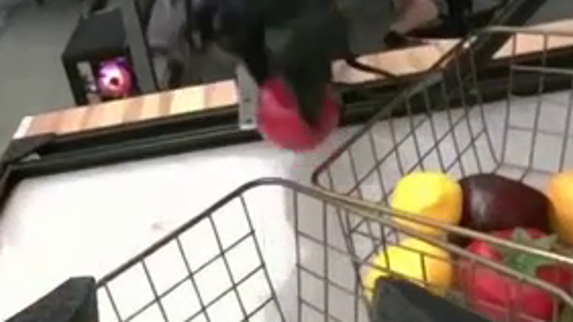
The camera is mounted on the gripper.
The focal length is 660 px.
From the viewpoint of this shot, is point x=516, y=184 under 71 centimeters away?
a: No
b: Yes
b
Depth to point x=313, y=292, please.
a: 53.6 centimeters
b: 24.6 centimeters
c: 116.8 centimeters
a
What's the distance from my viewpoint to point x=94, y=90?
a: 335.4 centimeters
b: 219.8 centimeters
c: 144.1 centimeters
b
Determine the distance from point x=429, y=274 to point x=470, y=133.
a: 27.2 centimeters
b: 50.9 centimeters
a
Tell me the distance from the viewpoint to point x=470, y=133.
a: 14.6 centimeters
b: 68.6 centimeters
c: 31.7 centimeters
b
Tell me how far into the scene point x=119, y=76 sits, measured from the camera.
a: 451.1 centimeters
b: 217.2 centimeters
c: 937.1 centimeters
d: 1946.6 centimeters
b
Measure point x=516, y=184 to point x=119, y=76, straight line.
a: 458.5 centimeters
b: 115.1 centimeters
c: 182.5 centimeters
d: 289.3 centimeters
c
